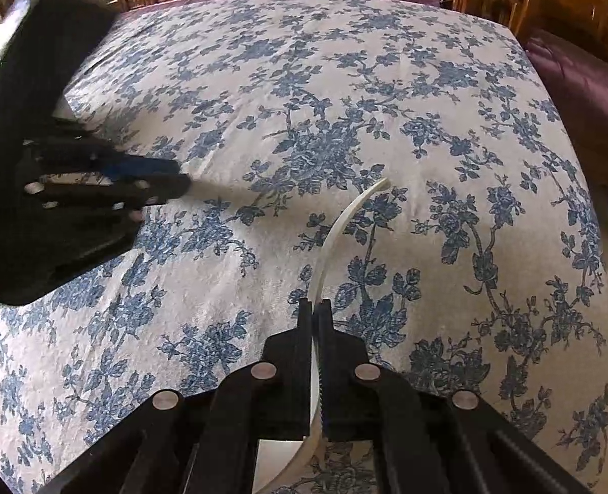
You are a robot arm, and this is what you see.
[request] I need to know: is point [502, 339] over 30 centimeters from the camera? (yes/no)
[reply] No
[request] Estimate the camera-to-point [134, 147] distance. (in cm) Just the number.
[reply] 24.8
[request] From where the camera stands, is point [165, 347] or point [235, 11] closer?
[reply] point [165, 347]
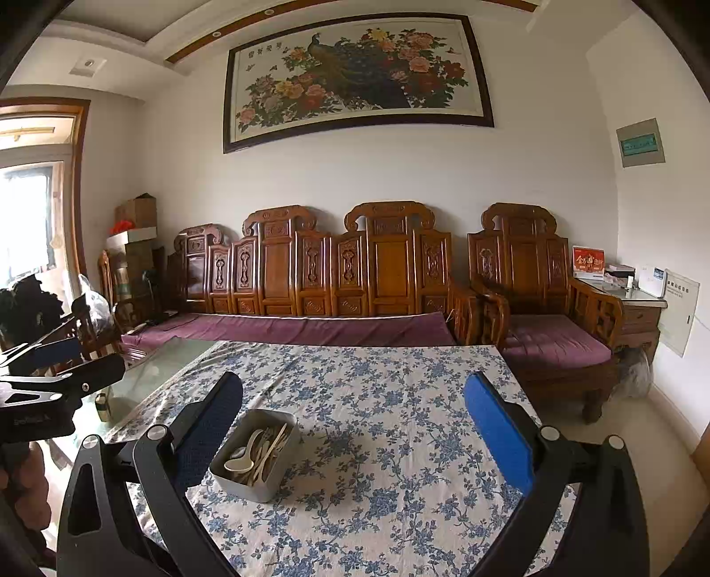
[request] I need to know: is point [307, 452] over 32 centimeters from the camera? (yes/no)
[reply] Yes
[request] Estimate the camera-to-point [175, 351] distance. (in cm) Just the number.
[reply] 95.5
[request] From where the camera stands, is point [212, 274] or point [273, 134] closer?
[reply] point [273, 134]
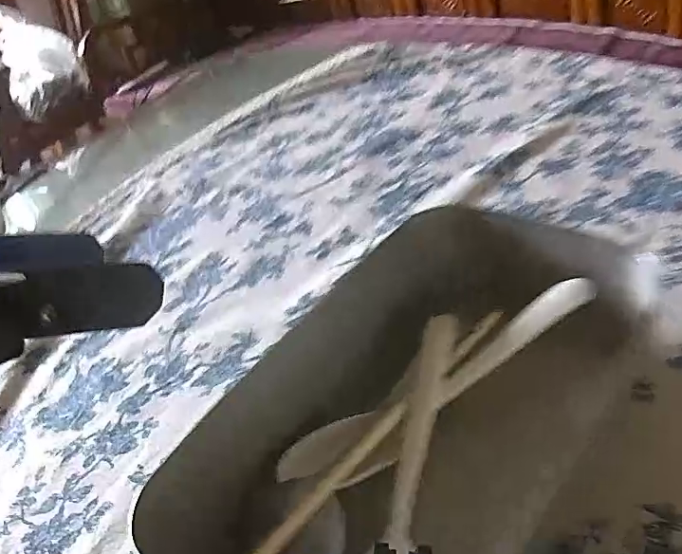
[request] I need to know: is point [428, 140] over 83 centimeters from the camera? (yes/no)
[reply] No
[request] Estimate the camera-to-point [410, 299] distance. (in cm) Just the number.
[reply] 28.3
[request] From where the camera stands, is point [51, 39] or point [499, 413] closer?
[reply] point [499, 413]
